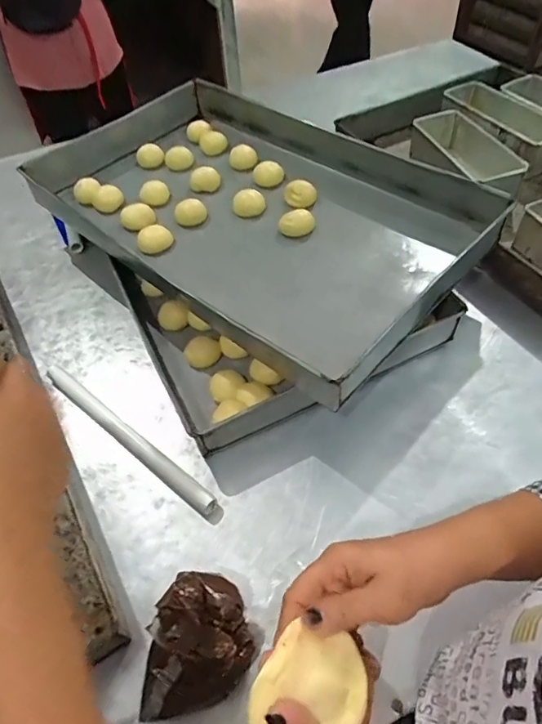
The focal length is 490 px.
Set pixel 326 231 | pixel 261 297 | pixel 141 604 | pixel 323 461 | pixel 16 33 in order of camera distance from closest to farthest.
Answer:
pixel 141 604 → pixel 323 461 → pixel 261 297 → pixel 326 231 → pixel 16 33

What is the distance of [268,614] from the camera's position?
43.7 centimetres

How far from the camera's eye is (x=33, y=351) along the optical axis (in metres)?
0.684

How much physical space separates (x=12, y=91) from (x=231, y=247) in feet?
6.301

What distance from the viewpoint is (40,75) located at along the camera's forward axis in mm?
1857

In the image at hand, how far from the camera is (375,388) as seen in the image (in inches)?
23.37

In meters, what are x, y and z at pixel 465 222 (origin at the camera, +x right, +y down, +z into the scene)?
(0.266, -0.190, 0.668)

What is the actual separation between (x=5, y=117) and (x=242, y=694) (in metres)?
2.342

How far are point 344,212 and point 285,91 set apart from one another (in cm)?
99.6

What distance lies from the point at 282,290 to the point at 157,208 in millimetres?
267

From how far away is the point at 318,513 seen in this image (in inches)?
20.04

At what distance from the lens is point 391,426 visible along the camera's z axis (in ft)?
1.857

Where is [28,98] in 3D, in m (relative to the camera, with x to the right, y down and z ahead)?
(-1.014, -1.103, 2.051)

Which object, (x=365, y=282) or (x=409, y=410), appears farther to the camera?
(x=365, y=282)

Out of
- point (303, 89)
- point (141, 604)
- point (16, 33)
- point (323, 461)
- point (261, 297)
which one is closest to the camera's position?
point (141, 604)

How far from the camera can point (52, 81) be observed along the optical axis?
6.242ft

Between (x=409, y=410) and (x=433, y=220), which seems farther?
(x=433, y=220)

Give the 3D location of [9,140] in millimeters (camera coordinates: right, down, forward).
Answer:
(-1117, -946, 2090)

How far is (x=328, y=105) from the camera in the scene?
1362 millimetres

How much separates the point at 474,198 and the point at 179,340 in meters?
0.434

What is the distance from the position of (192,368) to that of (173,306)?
91mm

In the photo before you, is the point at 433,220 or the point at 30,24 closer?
the point at 433,220

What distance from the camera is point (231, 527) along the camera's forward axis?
50.3cm
